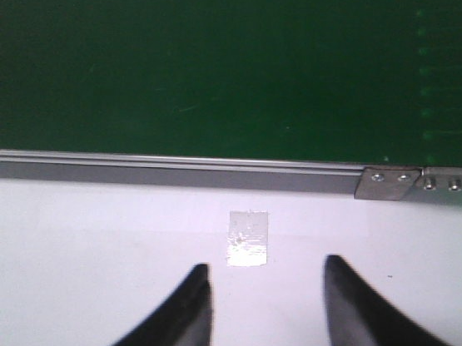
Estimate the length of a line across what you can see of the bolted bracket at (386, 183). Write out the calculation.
True size ≈ 3.5 cm
Edge pixels: (358, 183), (414, 183)
Size in pixels = 414 − 358 = 56 px
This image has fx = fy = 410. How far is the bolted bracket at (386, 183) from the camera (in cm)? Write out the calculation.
Depth = focal length × true size / size in pixels = 410 × 3.5 / 56 = 25.6 cm
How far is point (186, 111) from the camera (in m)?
0.273
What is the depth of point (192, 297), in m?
0.091
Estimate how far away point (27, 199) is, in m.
0.340
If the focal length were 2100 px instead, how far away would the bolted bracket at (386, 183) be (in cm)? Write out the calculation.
Depth = focal length × true size / size in pixels = 2100 × 3.5 / 56 = 131.2 cm
